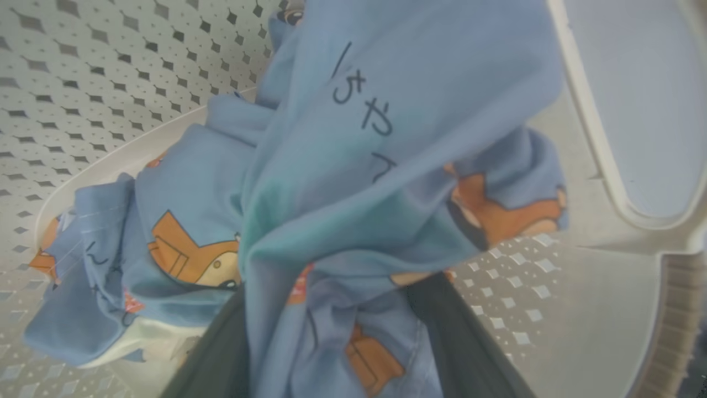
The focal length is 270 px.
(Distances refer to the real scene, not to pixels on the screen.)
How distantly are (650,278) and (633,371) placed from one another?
43 mm

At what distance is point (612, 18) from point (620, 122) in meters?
0.10

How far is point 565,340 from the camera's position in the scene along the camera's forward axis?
0.14 m

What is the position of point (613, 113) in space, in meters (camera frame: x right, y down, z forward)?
(0.244, -0.077, 0.241)

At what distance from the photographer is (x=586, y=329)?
139 mm

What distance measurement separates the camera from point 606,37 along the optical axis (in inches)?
9.29

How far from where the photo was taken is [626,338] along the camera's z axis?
12.2 centimetres

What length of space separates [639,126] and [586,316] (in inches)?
8.79

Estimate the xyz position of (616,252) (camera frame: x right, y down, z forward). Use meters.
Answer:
(0.138, 0.030, 0.135)

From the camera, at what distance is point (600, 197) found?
0.430 feet

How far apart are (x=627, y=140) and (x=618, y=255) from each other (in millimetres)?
184

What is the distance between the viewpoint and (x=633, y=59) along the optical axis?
0.24 meters

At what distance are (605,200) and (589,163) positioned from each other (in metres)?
0.02

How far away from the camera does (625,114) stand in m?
0.24

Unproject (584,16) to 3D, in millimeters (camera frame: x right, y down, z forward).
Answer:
(212, -163, 233)

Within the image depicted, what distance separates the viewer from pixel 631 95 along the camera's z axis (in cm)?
24.1

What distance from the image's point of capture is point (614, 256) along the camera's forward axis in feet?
0.45
